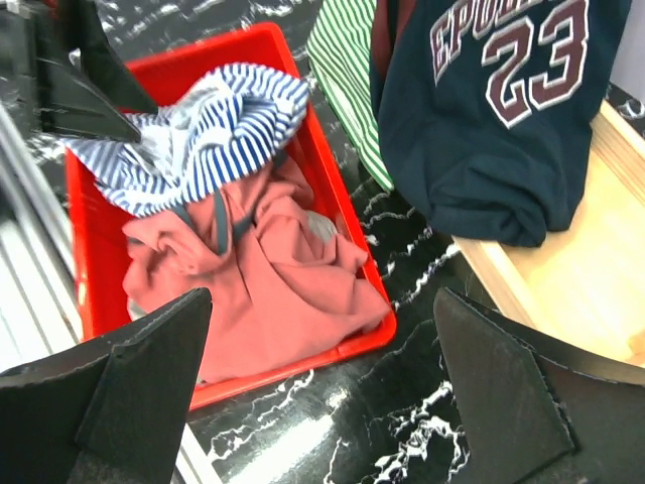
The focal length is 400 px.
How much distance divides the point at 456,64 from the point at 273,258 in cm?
25.9

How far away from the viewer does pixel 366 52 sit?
0.522 metres

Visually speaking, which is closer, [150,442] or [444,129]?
[150,442]

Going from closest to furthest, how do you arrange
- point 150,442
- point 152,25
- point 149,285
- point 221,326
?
point 150,442, point 221,326, point 149,285, point 152,25

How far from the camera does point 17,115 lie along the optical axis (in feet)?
1.927

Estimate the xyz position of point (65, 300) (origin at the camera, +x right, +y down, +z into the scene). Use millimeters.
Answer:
(-318, 67, 476)

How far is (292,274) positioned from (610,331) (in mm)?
351

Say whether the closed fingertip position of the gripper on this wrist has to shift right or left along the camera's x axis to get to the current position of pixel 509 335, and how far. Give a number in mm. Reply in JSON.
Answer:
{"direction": "right", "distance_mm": 46}

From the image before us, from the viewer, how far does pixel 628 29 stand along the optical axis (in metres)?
0.492

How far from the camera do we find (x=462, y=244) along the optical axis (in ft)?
1.509

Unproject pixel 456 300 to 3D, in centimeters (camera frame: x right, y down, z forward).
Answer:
(4.2, 1.8, 12.6)

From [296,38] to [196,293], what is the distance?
0.586 m

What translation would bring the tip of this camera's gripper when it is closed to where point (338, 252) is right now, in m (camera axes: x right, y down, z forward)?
(0.013, -0.013, 0.235)

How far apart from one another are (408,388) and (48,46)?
17.61 inches

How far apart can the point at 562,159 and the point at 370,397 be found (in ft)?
1.113

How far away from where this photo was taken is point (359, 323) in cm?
33.6

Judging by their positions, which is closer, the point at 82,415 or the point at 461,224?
the point at 82,415

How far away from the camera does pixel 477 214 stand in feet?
1.292

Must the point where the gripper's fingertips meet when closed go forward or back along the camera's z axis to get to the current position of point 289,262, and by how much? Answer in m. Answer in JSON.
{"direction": "forward", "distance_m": 0.193}

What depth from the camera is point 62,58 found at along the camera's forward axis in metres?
0.317

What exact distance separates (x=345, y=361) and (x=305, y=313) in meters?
0.132

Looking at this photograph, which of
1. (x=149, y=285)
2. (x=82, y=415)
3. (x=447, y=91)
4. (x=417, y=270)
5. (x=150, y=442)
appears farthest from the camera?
(x=417, y=270)

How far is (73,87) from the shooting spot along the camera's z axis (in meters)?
0.331

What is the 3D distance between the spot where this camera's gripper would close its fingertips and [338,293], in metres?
0.197

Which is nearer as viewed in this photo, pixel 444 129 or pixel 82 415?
pixel 82 415

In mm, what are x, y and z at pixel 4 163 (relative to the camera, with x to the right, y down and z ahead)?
(-457, -117, 554)

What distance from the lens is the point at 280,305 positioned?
33.5 cm
